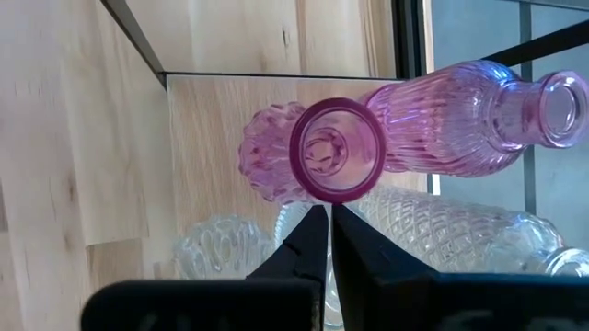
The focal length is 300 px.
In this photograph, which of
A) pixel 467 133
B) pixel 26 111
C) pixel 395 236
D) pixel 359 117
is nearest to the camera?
pixel 359 117

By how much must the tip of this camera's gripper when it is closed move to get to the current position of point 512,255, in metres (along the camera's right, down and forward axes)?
(0.076, 0.018, 0.012)

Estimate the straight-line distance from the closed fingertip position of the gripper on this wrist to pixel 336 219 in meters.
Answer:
0.02

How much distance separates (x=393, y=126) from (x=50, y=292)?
26.7 centimetres

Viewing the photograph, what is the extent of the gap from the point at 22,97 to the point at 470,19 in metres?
1.61

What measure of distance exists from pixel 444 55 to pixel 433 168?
135.8 cm

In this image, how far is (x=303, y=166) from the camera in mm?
101

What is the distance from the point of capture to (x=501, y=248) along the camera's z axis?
0.410 feet

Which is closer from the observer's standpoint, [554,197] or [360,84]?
[360,84]

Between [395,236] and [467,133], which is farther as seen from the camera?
[395,236]

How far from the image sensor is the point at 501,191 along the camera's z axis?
1434 millimetres

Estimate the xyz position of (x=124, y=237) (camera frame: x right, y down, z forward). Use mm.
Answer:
(-134, 55, 227)

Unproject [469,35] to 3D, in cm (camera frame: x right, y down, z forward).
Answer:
(76.8, -58.9, 133.6)

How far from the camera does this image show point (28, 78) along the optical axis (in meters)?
0.20

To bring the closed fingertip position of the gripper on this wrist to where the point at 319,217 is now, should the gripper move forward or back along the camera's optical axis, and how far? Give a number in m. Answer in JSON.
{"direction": "back", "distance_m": 0.017}

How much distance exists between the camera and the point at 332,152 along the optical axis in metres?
0.11

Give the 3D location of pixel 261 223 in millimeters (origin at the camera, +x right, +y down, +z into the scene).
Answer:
(-27, 41, 211)

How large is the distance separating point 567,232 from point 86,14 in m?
2.13

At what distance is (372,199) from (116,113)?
20.3 centimetres

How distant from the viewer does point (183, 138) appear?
0.639 feet

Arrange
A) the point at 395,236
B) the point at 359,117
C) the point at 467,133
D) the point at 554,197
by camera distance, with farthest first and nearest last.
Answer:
1. the point at 554,197
2. the point at 395,236
3. the point at 467,133
4. the point at 359,117

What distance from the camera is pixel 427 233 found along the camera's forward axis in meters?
0.16

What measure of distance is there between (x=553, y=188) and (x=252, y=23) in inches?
74.05

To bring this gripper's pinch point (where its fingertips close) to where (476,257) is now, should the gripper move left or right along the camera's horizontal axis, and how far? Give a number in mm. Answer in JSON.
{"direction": "right", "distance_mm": 67}

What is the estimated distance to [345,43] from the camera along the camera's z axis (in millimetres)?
269

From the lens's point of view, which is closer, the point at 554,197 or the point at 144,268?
the point at 144,268

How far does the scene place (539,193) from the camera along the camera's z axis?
1.51 m
